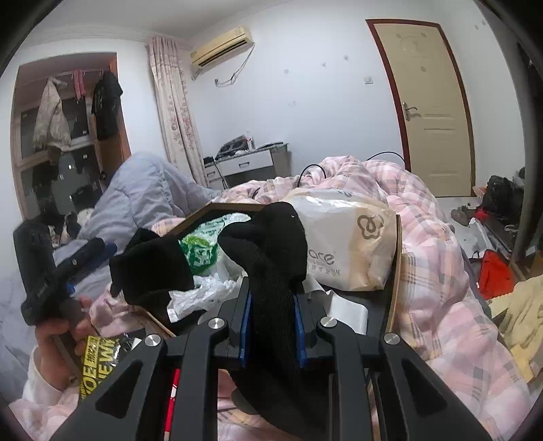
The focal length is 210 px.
Operator: Is the distance from the camera to the spot at pixel [118, 267] greater than the distance to the spot at pixel [433, 209]?
Robot: nope
Operator: Please estimate how far the spot at pixel [118, 267] lies from the spot at pixel [385, 167]. (Unit: cm)
Robot: 65.8
Operator: Give an estimate of the distance between the spot at pixel [433, 209] and the spot at pixel [330, 264]. (Unit: cm)
Robot: 38.0
Operator: what is distance of the spot at pixel [366, 237] to the camera
(Unit: cm)
Robot: 16.6
Operator: what is distance between the spot at pixel [366, 237] and the spot at pixel [342, 224]
(Unit: cm)
Robot: 2.5
Operator: How far away from the viewer does the spot at pixel [274, 362] sit in cm?
Robot: 8.6
Operator: Which lies at a shorter distance from the camera: the spot at pixel [385, 167] or the spot at pixel [330, 264]?
Robot: spot at pixel [330, 264]
